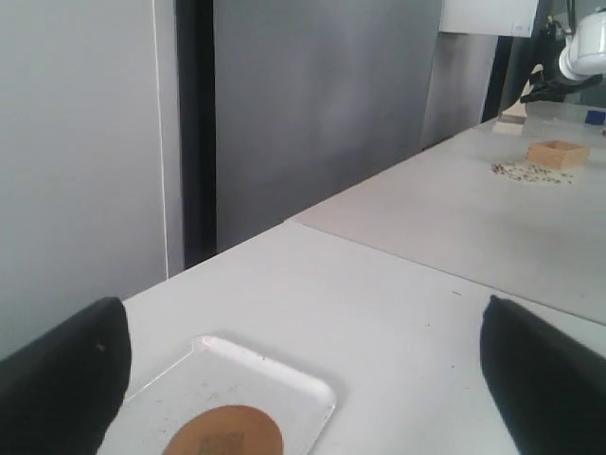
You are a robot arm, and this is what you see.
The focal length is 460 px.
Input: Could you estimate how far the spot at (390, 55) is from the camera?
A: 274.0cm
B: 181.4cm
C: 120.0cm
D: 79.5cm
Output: B
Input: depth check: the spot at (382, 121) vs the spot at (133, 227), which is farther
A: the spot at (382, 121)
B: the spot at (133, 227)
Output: A
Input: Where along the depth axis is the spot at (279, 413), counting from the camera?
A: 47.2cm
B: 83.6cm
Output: A
